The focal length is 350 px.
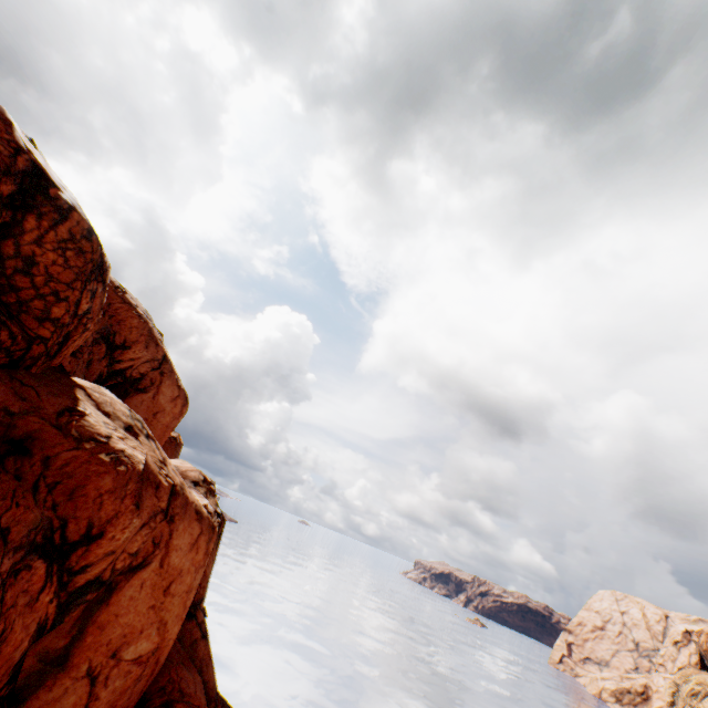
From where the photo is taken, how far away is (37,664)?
490 inches

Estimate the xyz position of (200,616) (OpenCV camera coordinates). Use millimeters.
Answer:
(-11693, 20051, 27016)

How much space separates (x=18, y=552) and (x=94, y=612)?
6613 millimetres

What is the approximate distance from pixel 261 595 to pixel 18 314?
69055 mm

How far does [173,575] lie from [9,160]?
1864cm

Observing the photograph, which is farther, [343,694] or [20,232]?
[343,694]

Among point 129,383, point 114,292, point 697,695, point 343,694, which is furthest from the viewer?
point 697,695

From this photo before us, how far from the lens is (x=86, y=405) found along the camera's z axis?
571 inches

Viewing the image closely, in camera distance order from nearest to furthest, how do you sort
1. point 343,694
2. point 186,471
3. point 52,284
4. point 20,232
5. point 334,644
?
point 20,232 → point 52,284 → point 186,471 → point 343,694 → point 334,644

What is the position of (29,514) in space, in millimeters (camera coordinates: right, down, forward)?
(-9179, 4550, 10008)

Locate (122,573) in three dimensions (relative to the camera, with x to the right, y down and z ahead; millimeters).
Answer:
(-9938, 9416, 15180)

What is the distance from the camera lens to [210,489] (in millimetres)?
33719

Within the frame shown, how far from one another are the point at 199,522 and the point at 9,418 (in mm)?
12572

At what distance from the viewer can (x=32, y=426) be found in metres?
11.3

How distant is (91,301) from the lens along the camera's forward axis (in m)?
14.4

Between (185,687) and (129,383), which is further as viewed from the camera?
(129,383)

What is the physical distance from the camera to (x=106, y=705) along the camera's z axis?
1505 centimetres

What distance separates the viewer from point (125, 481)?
1281 cm

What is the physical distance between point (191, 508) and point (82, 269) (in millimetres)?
13449

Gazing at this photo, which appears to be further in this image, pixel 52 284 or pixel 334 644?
pixel 334 644

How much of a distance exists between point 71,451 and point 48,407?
177 cm

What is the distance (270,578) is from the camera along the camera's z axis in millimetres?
79375

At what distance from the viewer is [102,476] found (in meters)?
11.9
